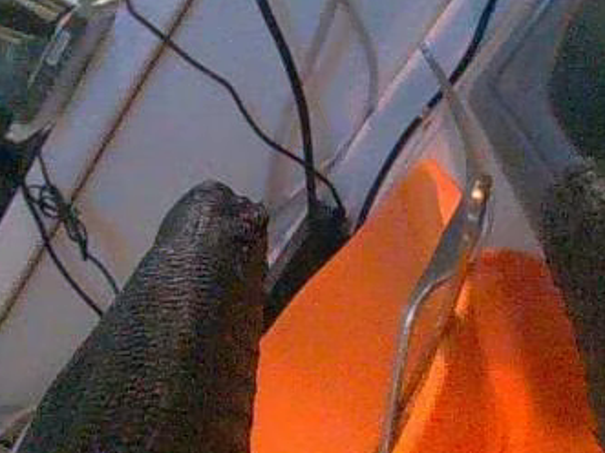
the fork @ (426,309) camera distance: 21.8 cm
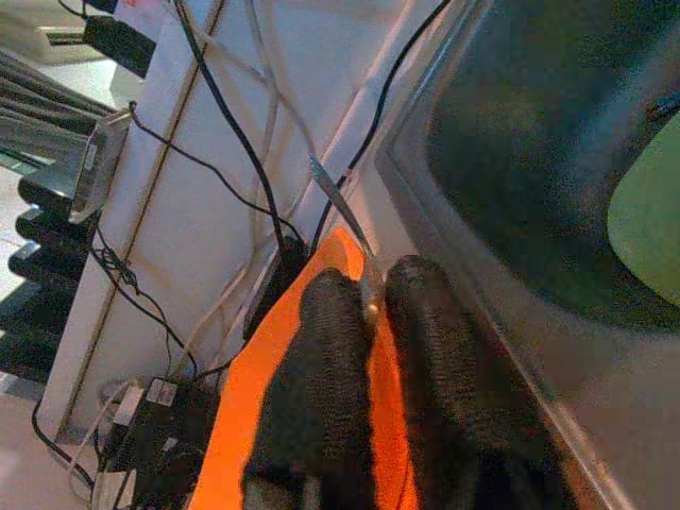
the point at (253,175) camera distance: 47.6 cm
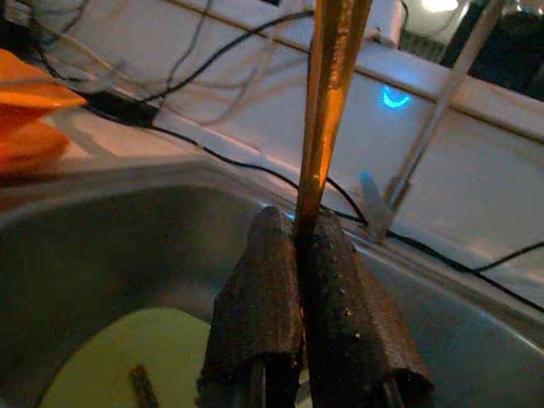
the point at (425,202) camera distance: 47.4 cm
